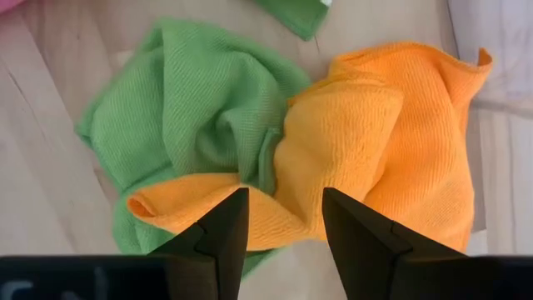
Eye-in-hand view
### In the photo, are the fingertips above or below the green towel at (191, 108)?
Below.

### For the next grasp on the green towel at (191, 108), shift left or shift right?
left

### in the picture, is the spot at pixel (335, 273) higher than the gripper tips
No.

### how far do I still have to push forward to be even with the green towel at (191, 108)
0.079 m forward.

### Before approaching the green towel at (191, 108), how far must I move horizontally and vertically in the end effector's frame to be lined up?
0.057 m left, 0.020 m up.

